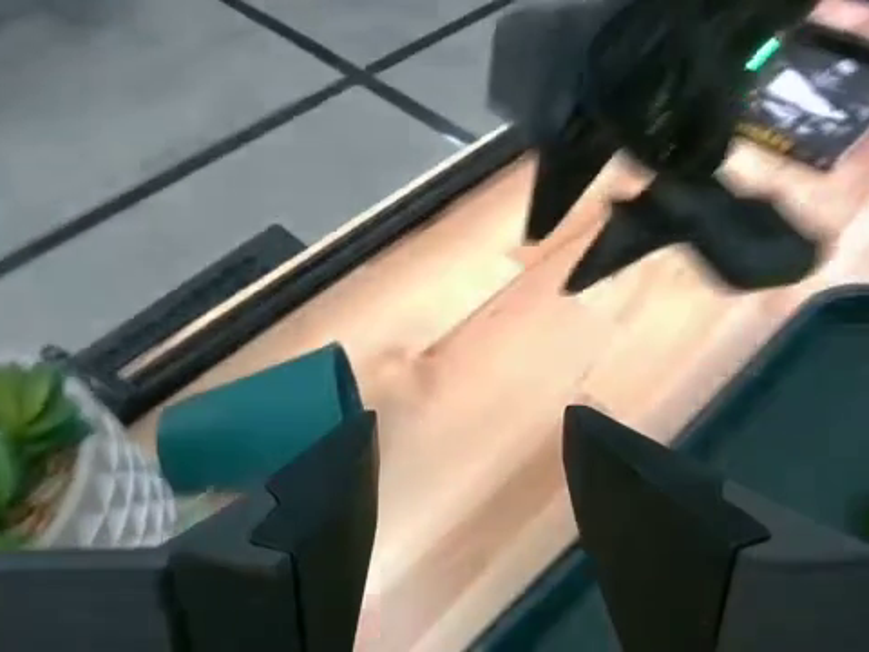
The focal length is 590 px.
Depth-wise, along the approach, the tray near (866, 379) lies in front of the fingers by 10 inches.
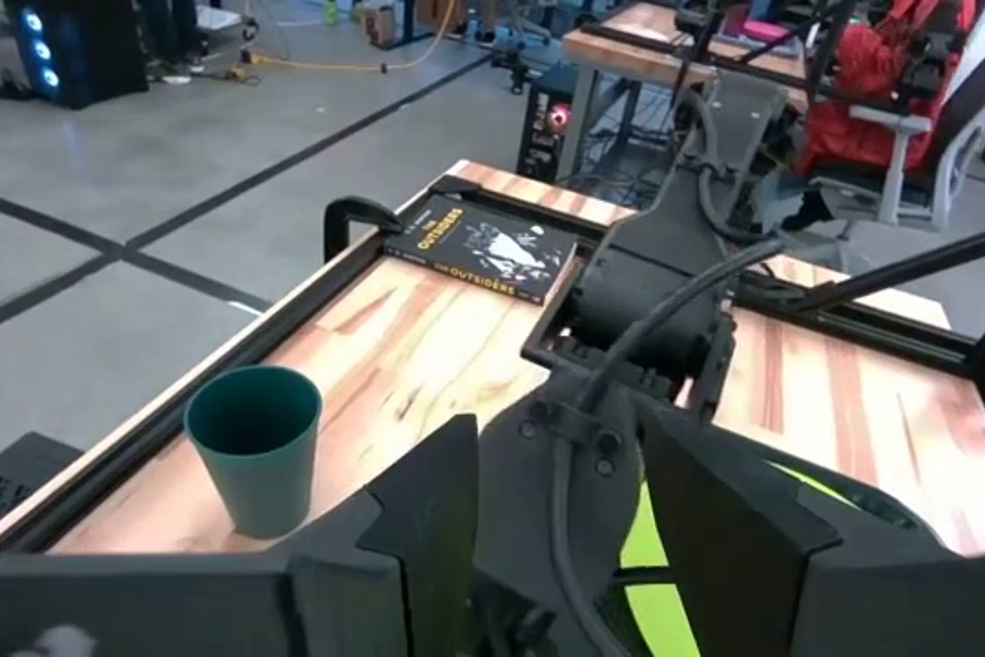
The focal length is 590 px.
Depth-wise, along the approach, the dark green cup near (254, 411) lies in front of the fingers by 11 inches.
